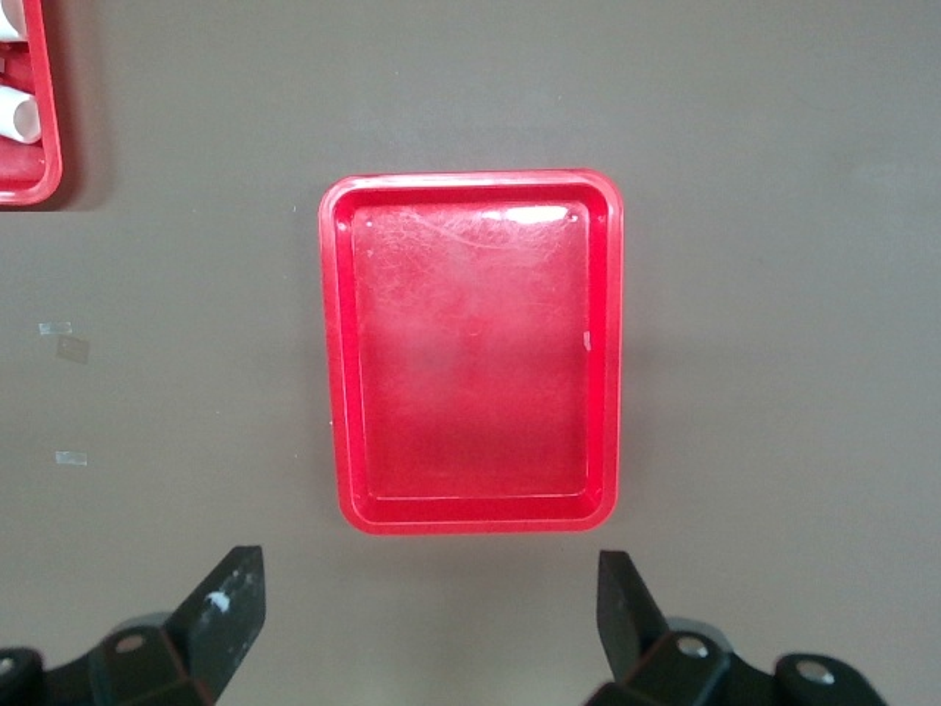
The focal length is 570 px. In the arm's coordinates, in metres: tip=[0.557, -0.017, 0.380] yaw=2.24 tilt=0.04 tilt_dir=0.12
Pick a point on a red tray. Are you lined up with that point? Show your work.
Red tray: pixel (472, 286)
Going straight down, the gripper lands at: (467, 357)
Gap right in the image: about 0.007 m
Gap up in the image: about 0.068 m
Image right, in the arm's axes = (cos(yaw), sin(yaw)) = (cos(2.24), sin(2.24)) = (-0.620, 0.784)
Image up, in the arm's axes = (-sin(yaw), cos(yaw)) = (-0.784, -0.620)
Move = gap right * image right + gap up * image up = 0.007 * (-0.620, 0.784) + 0.068 * (-0.784, -0.620) = (-0.058, -0.037) m
New position = tip + move = (0.557, -0.017) + (-0.058, -0.037) = (0.499, -0.054) m
Distance to move = sqrt((-0.058)^2 + (-0.037)^2) = 0.069 m
Lined up (within 0.02 m)? 0.069 >= 0.02, so no
